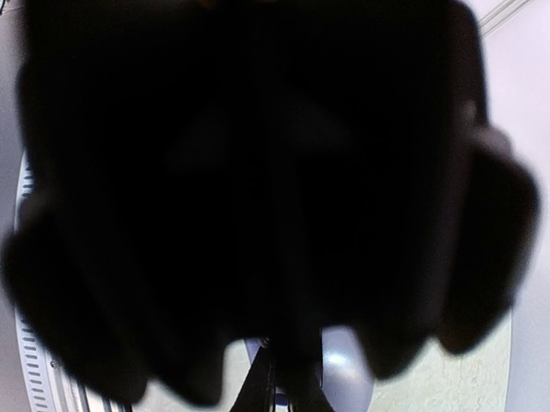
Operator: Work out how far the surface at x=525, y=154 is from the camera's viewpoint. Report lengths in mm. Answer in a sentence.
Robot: The camera is separated from the surface at x=525, y=154 by 458 mm.
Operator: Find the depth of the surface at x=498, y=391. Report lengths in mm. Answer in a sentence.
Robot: The camera's distance to the surface at x=498, y=391 comes out to 414 mm.
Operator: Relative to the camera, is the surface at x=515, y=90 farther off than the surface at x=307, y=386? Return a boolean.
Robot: True
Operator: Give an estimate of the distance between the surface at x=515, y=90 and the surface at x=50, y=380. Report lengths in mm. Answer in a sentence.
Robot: Between the surface at x=515, y=90 and the surface at x=50, y=380, the distance is 946 mm.
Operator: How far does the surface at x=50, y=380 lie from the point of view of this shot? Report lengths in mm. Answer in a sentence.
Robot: The camera depth at the surface at x=50, y=380 is 232 mm.
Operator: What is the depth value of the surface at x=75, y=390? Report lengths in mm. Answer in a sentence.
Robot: From where the picture was taken, the surface at x=75, y=390 is about 241 mm away.
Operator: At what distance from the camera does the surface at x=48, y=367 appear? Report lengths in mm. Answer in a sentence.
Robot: The camera's distance to the surface at x=48, y=367 comes out to 236 mm.
